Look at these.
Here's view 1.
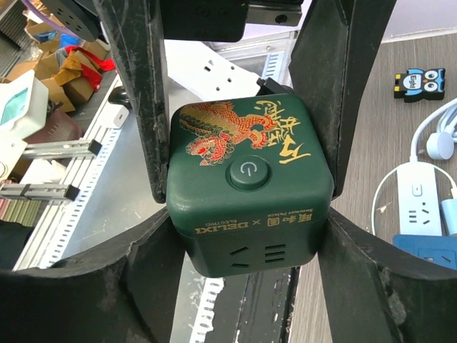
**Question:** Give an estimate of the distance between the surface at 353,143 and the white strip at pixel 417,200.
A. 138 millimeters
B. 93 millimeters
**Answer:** A

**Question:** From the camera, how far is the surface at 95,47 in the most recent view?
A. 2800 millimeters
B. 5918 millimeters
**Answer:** A

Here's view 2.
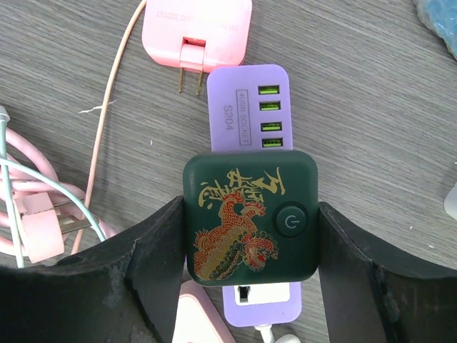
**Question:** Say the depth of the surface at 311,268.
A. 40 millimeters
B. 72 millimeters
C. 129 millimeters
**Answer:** C

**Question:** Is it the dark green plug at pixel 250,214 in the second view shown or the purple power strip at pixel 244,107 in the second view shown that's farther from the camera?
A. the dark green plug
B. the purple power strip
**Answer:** B

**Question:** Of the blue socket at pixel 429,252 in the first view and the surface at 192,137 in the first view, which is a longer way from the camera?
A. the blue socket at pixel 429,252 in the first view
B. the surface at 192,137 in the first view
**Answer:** A

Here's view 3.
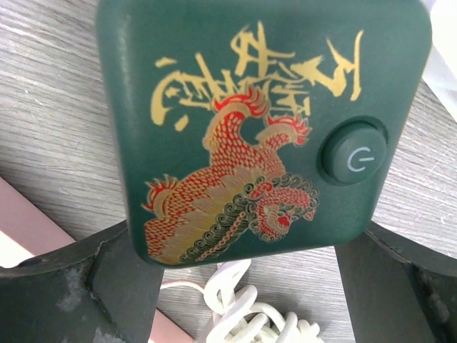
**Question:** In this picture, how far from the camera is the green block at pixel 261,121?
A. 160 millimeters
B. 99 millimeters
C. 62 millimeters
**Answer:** C

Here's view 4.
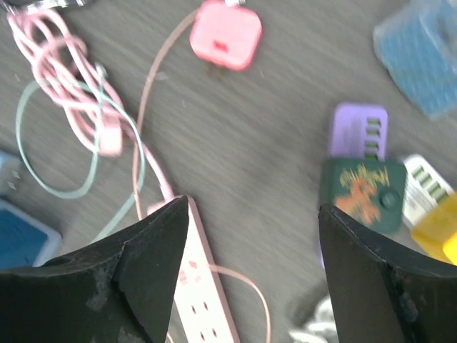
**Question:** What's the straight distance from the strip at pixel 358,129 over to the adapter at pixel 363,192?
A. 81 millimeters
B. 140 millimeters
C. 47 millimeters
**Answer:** A

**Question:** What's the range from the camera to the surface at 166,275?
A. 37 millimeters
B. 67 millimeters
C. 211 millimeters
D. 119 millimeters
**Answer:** D

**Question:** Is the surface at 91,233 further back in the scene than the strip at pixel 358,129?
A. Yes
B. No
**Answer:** A

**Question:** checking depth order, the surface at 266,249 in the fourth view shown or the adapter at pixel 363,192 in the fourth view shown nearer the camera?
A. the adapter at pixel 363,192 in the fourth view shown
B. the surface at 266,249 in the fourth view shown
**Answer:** A

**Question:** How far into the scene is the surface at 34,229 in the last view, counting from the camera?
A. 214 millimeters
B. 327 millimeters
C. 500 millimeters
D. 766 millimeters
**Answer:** B

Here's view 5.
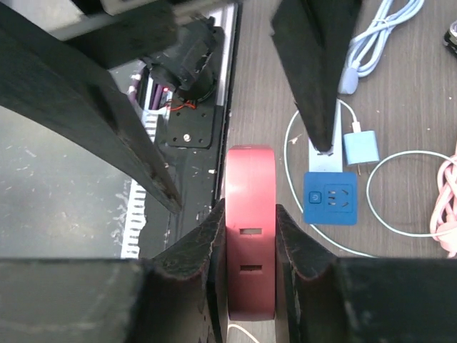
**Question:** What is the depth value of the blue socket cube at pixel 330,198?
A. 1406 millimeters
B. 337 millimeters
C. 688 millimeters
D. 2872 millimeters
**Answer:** B

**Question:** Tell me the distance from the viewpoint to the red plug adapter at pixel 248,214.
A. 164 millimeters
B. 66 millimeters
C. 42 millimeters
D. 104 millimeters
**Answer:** D

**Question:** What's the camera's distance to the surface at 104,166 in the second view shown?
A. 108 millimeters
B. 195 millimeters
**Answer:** B

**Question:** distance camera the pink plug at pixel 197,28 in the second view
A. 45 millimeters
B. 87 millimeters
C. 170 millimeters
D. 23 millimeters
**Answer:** C

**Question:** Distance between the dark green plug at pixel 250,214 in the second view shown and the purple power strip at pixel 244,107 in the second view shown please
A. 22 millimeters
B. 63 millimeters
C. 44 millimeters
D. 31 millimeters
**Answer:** B

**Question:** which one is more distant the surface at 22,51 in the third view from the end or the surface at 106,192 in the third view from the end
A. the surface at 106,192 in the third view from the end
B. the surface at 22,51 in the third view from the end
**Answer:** A

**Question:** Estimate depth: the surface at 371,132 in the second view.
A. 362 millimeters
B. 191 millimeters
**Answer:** B

